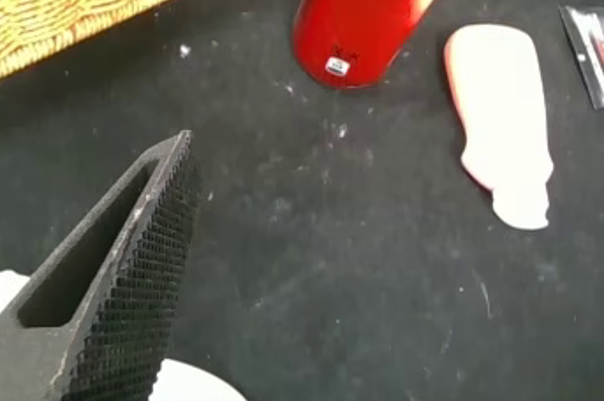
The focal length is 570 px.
the white curvy bottle at (490,50) length:
11.7 centimeters
